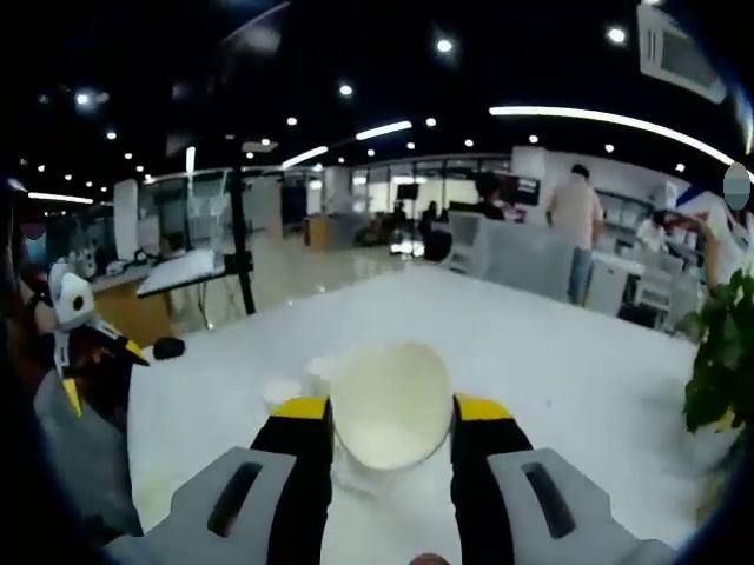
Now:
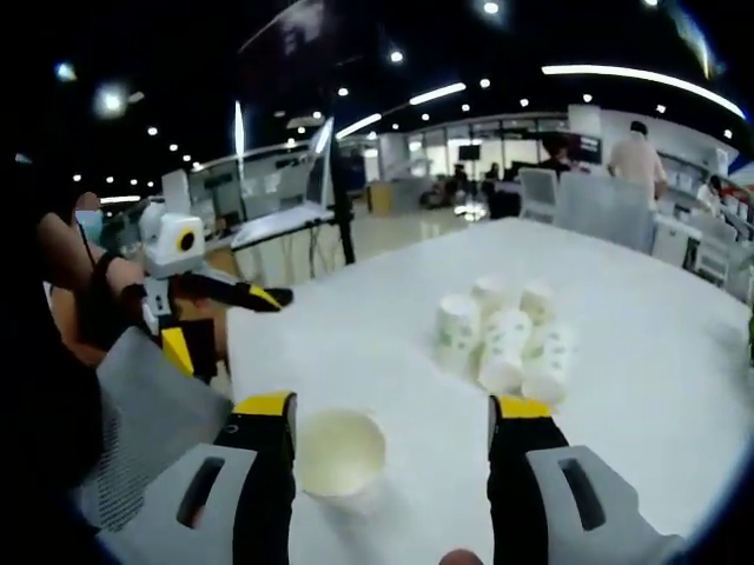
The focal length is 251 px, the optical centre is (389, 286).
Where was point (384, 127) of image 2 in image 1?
[330, 160]
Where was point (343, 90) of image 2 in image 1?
[292, 119]
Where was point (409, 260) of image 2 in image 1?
[296, 318]
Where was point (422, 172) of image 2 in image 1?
[361, 208]
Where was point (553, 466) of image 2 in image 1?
on the gripper
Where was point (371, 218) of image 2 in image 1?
[307, 252]
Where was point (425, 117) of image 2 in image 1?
[371, 152]
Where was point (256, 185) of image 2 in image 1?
[202, 206]
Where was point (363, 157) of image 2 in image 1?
[307, 188]
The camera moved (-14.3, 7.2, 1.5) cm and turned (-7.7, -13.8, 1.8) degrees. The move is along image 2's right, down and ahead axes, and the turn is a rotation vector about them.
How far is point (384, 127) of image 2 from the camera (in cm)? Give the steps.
Same point in image 1: (330, 160)
Lens distortion: too large to triangulate
Depth ≈ 517.3 cm
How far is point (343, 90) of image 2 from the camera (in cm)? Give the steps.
Same point in image 1: (292, 119)
Lens distortion: too large to triangulate
Depth ≈ 339.4 cm
